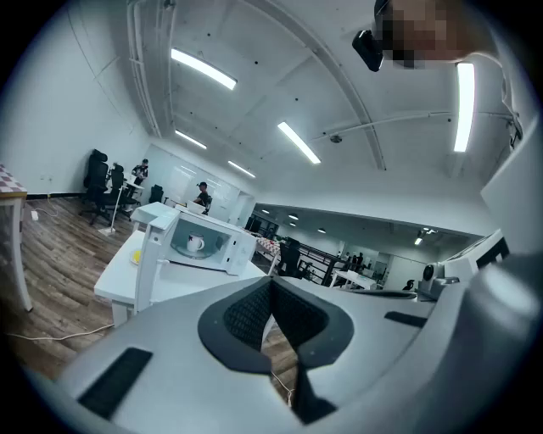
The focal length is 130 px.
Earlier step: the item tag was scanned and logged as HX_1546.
- depth of the cup @ (x=196, y=243)
- Maybe 2.2 ft.
- Need depth of the spot at pixel (x=351, y=106) from the camera.
- It's 5.3 ft away.
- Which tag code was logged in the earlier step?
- The logged tag code was HX_1546.
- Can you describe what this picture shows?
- A wide-angle view past a grey gripper shows an open white microwave with a mug inside on a table, in a large white room with office chairs, ceiling lights and a few people.
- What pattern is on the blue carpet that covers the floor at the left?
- There's no blue carpet; the floor is brown wood-look.
- Quick check: how far is the cup @ (x=196, y=243) from the spot at pixel (x=231, y=108)?
- Just about 13.8 ft.
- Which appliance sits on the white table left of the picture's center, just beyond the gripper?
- A white microwave with its door open
